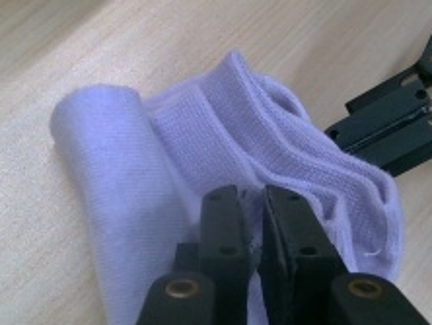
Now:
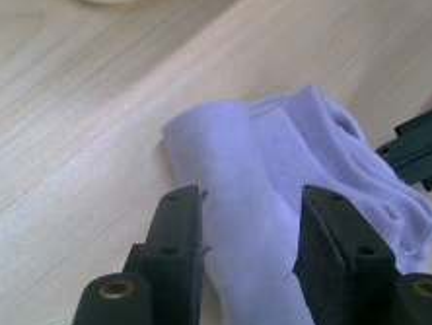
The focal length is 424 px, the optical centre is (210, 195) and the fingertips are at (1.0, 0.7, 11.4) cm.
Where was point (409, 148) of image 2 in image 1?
[362, 129]
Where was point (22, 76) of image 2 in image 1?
out of view
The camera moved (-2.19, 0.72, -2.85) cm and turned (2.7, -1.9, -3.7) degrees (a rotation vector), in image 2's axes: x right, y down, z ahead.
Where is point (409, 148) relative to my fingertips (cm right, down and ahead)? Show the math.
Same point in image 1: (362, 129)
Lens distortion: small
Without the rotation = (362, 129) rotated by (-2.7, 1.9, 3.7) degrees = (380, 159)
Disparity in x = 380 - 409 = -29 px
Pixels from centre = 380 - 210 = 170 px
Depth = (focal length * move right - pixels from centre * move ahead) / disparity = (424 * (-2.19) - 170 * (-2.85)) / (-29) = (-928.56 - (-484.5)) / (-29) = -444.06 / (-29) = 15.3 cm
Right of the camera = (x - centre x) * depth / focal length = (409 - 210) * 15.3 / 424 = 7.2 cm
Down from the camera = (y - centre y) * depth / focal length = (148 - 195) * 15.3 / 424 = -1.7 cm
From the fingertips = (right, down, depth) - fingertips = (7.2, -1.7, 15.3) - (1.0, 0.7, 11.4) = (6.2, -2.4, 3.9) cm
If I closed now, would that point be between the fingertips? no
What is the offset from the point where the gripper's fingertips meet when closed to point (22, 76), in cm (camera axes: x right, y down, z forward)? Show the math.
Same point in image 1: out of view, so can't triangulate
Estimated depth: about 14.9 cm
Right of the camera = (x - centre x) * depth / focal length = (22 - 210) * 14.9 / 424 = -6.6 cm
Down from the camera = (y - centre y) * depth / focal length = (76 - 195) * 14.9 / 424 = -4.2 cm
From the fingertips = (right, down, depth) - fingertips = (-6.6, -4.2, 14.9) - (1.0, 0.7, 11.4) = (-7.6, -4.9, 3.5) cm
If I closed now, would that point be between the fingertips? no
